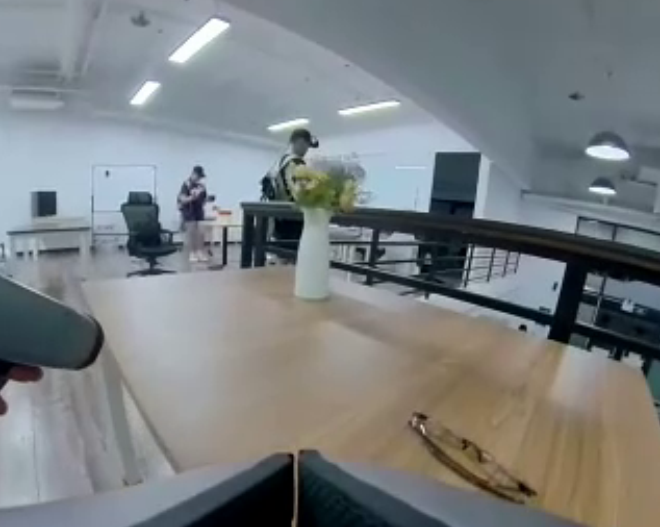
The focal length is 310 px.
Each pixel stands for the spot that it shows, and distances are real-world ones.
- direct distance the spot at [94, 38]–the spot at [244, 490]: 545.3cm
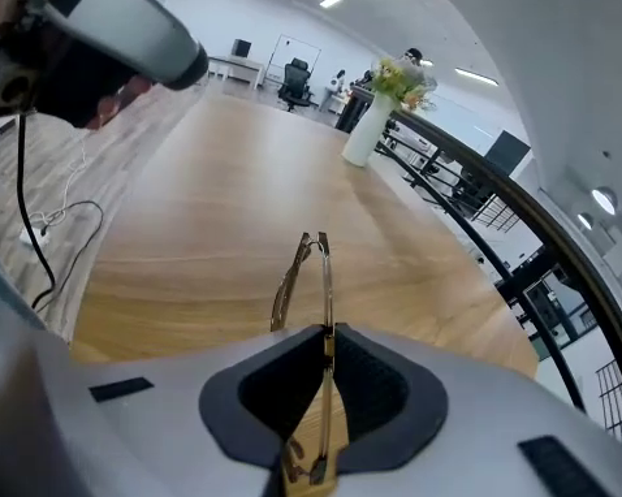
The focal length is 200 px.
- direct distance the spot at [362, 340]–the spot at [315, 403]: 11.5cm
